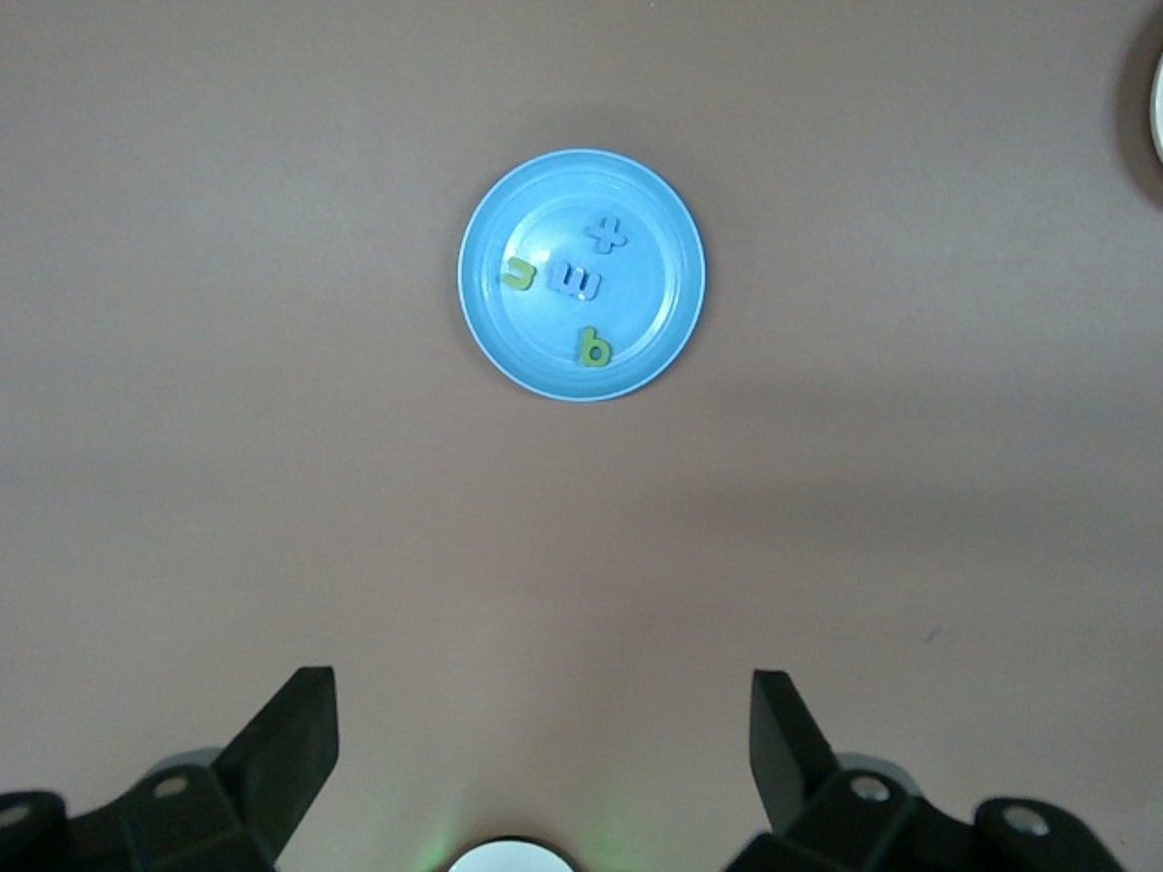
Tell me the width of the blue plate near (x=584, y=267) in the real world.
around 7.8 inches
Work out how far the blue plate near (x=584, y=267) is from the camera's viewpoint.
around 23.1 inches
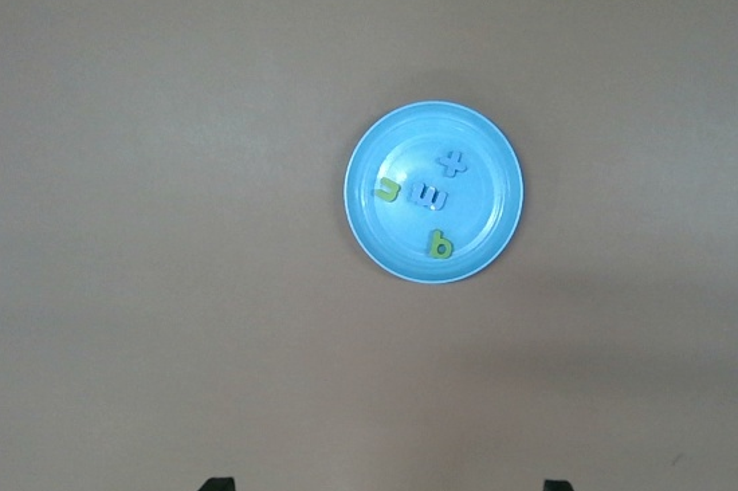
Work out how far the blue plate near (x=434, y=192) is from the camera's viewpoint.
around 23.6 inches
